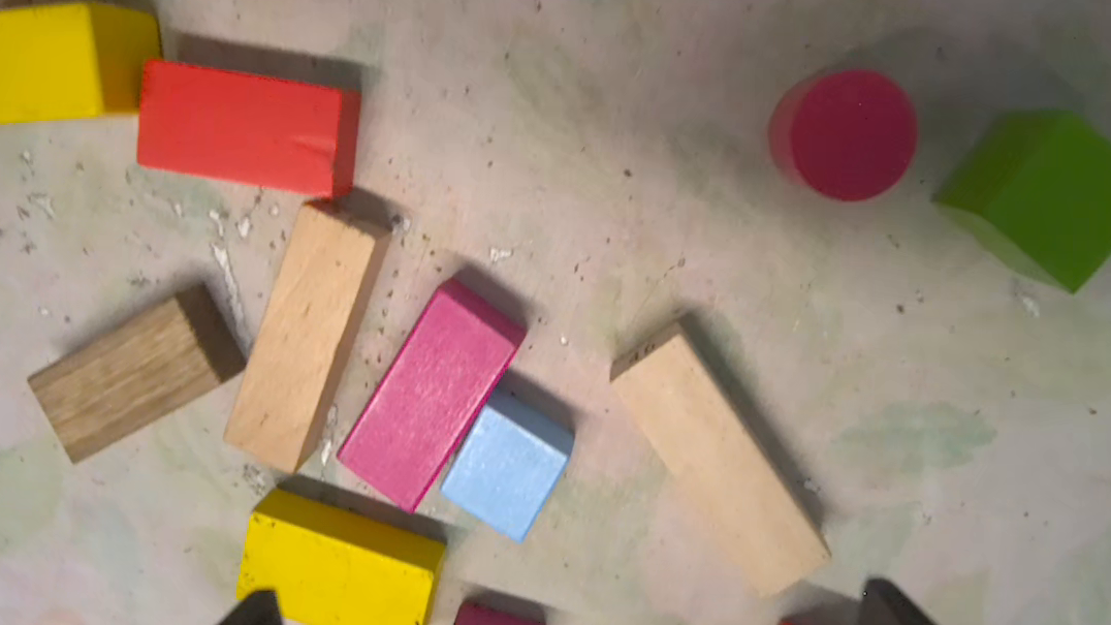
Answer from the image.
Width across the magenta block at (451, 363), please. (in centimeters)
2.8
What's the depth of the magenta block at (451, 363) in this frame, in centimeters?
20.0
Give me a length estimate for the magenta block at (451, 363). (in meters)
0.062
